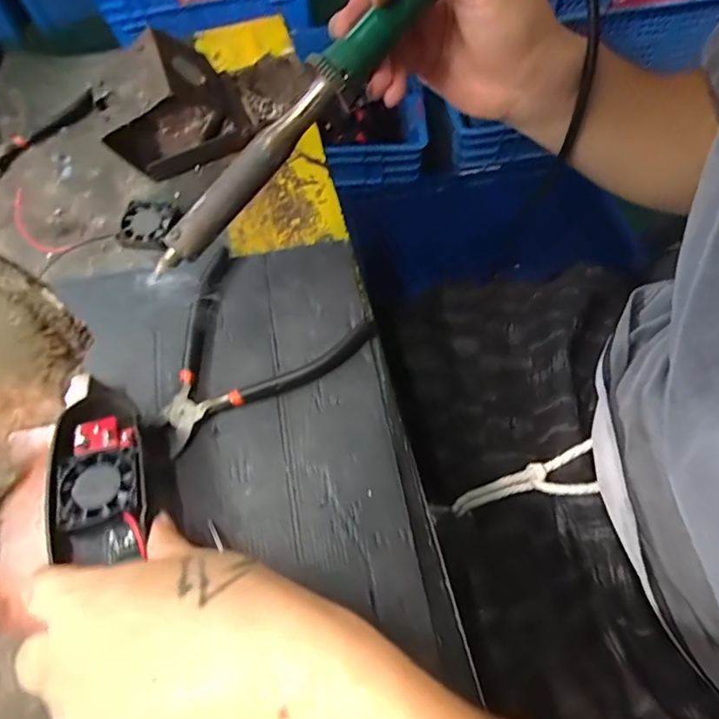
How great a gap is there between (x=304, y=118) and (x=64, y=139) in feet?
0.97

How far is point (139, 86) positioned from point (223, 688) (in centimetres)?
38.5

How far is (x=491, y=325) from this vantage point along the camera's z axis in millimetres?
488

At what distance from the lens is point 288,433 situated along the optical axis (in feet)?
1.09

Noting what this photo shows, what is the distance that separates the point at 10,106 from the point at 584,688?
0.67 meters

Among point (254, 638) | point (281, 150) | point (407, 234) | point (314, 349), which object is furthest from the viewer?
point (407, 234)

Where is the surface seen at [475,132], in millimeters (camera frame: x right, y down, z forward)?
(235, -460, 1044)

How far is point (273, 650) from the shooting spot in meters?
0.18

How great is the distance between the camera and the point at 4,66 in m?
0.46

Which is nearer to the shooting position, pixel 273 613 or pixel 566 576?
pixel 273 613

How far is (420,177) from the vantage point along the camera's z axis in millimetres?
1080

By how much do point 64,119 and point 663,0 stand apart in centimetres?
92.6

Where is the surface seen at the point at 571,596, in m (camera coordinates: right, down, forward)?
(0.152, 0.170, 0.370)

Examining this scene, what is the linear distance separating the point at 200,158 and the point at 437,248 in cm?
78.2

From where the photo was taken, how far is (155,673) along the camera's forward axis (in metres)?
0.18

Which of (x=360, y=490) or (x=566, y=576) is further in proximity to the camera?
(x=566, y=576)

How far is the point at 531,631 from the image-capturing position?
368 mm

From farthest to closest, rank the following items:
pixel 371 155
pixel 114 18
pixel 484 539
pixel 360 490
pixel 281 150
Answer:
pixel 114 18, pixel 371 155, pixel 484 539, pixel 360 490, pixel 281 150

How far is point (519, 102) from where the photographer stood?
30.8cm

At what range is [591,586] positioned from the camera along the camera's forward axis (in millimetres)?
370

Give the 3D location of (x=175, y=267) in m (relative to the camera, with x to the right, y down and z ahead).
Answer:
(-0.104, -0.052, 0.292)

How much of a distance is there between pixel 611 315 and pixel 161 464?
15.40 inches

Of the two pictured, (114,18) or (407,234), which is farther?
(114,18)
